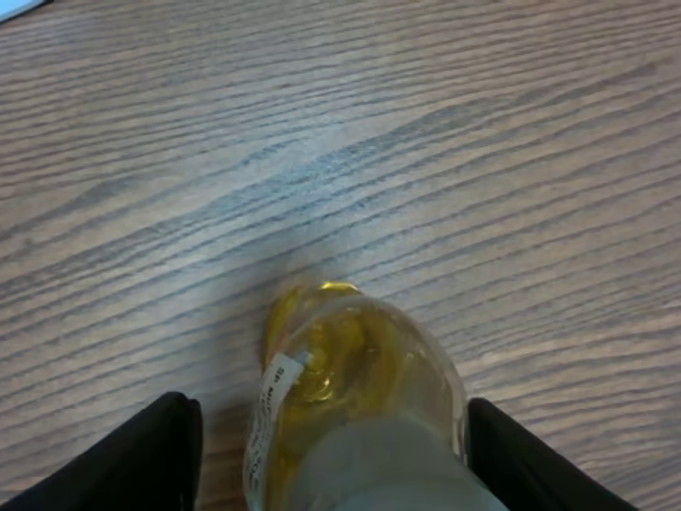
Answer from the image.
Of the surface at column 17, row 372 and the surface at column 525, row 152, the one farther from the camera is the surface at column 525, row 152.
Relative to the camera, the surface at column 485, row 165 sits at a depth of 9 inches.
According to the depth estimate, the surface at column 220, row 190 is 8 inches from the camera.
